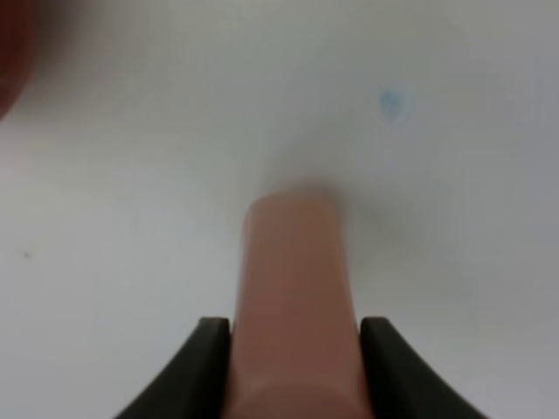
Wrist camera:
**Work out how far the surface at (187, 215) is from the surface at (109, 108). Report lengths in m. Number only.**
0.042

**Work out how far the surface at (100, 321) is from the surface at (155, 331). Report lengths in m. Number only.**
0.021

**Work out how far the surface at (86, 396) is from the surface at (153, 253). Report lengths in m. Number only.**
0.078

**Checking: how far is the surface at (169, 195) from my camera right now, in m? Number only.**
0.178

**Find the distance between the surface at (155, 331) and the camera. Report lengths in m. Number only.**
0.205

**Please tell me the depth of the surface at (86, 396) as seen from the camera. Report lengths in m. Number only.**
0.221

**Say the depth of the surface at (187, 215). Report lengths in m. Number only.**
0.181

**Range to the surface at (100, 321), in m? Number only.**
0.203

